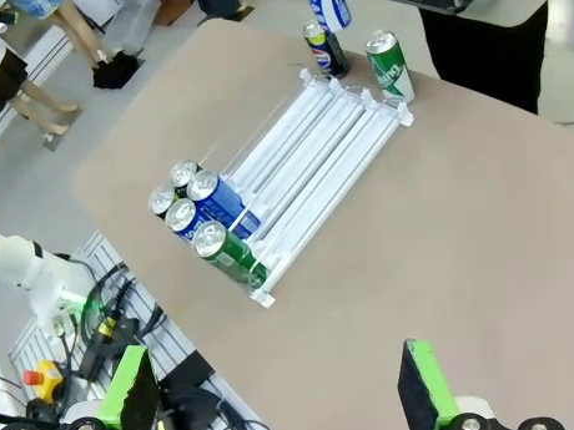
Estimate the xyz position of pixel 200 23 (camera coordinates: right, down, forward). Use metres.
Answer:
(-0.609, -1.347, 2.960)

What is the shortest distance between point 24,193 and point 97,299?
2.564m

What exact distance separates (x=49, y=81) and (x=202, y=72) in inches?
144.72

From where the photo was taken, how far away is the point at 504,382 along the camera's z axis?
474mm

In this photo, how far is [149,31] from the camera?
326.0 centimetres

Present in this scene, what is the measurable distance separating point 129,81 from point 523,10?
2.863m

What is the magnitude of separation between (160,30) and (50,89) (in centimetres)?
138.5

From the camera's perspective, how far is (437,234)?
60.0 centimetres

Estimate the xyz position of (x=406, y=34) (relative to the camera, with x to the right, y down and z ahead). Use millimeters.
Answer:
(576, -874, 2028)

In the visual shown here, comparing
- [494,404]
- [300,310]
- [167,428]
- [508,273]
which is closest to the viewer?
[494,404]

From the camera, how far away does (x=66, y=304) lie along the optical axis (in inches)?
38.74

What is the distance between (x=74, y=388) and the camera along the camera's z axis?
0.929 m

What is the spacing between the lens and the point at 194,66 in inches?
41.91

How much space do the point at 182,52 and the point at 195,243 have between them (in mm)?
723

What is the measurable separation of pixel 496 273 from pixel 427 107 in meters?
0.300

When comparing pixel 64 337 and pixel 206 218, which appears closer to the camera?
pixel 206 218

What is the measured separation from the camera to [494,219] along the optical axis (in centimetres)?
57.1

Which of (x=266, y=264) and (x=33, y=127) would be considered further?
(x=33, y=127)

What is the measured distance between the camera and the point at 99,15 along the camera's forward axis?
3676 mm

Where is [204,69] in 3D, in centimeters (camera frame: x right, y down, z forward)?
(-19.8, -34.8, 103.5)

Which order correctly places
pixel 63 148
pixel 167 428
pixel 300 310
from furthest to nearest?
1. pixel 63 148
2. pixel 167 428
3. pixel 300 310

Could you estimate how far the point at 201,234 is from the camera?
59.3 centimetres
